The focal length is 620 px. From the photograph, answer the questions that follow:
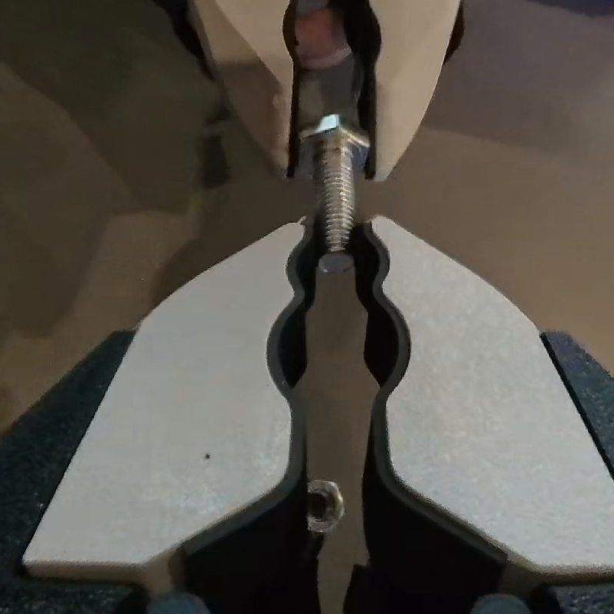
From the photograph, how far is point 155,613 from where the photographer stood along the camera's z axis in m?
0.060

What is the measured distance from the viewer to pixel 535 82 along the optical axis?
0.333 meters

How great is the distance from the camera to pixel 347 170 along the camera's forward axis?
13.8 cm

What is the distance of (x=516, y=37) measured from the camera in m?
0.341

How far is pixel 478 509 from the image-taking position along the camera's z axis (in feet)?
0.222

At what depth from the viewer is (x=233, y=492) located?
0.233 ft

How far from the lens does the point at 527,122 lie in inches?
12.61
